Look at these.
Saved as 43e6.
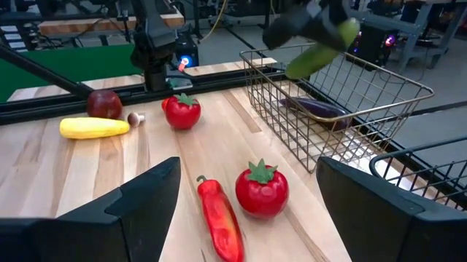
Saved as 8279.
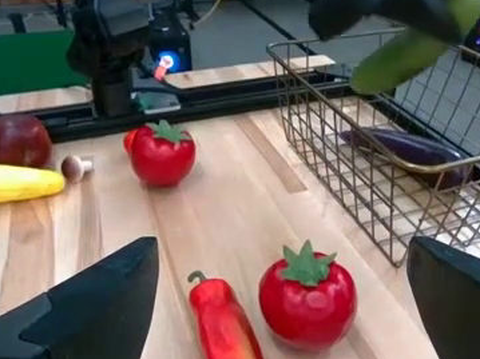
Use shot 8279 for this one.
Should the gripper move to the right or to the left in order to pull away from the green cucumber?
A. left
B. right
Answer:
A. left
